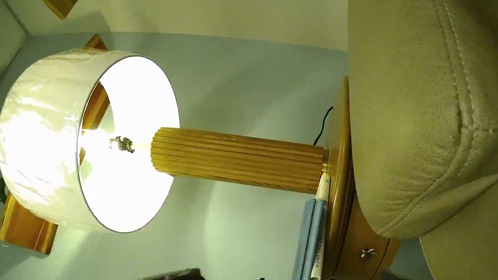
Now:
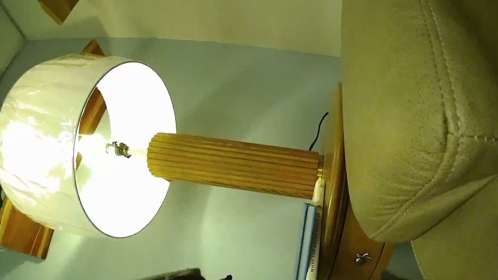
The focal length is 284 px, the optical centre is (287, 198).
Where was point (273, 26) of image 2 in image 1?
[277, 19]
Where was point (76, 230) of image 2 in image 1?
[80, 225]
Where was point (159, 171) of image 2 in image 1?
[163, 166]
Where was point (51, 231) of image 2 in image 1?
[55, 226]
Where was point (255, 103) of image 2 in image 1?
[259, 97]
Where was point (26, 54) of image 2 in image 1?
[29, 50]
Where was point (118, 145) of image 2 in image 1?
[121, 140]
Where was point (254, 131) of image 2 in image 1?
[259, 126]
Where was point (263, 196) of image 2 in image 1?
[267, 191]
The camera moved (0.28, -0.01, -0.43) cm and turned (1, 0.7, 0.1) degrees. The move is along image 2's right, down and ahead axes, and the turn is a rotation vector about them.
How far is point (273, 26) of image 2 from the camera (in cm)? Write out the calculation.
Same point in image 1: (277, 19)
Lens distortion: too large to triangulate
Depth: about 123.1 cm
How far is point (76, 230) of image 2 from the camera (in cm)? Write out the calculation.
Same point in image 1: (80, 225)
Lens distortion: too large to triangulate
Depth: about 62.5 cm
